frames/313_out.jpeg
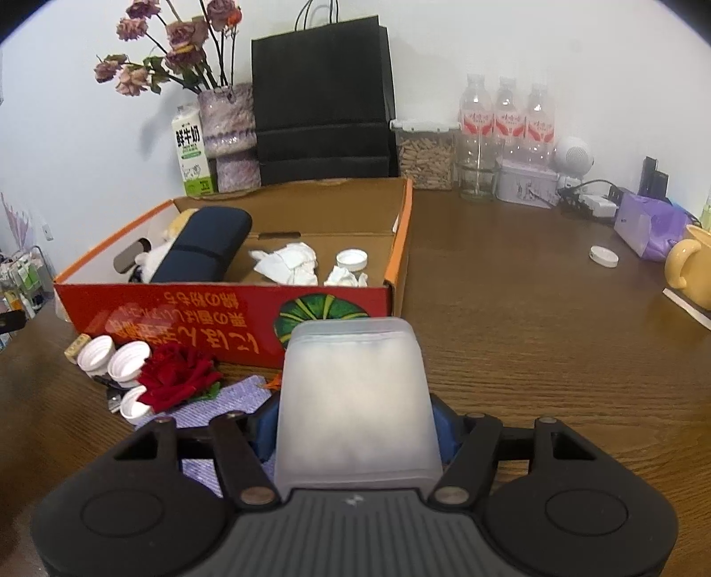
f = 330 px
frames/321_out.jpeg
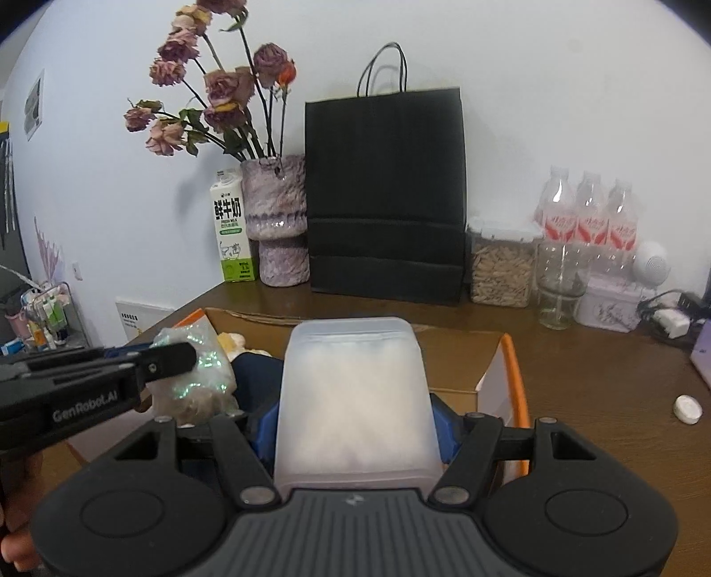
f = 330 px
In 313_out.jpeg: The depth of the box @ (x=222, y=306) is 192mm.
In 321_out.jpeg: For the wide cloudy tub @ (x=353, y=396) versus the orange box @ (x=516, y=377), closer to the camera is the wide cloudy tub.
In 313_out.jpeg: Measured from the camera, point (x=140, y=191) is 811mm away.
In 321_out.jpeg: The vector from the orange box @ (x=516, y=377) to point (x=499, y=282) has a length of 289mm.
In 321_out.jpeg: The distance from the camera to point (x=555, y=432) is 77mm.
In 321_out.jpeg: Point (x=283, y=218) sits 543mm from the camera.
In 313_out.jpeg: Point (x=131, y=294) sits 201mm from the camera.
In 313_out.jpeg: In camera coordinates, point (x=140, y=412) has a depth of 182mm.
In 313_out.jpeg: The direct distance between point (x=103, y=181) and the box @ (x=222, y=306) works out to 1110mm.
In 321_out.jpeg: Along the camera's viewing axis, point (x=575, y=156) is 417mm out.
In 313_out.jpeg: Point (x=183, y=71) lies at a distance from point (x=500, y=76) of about 630mm.
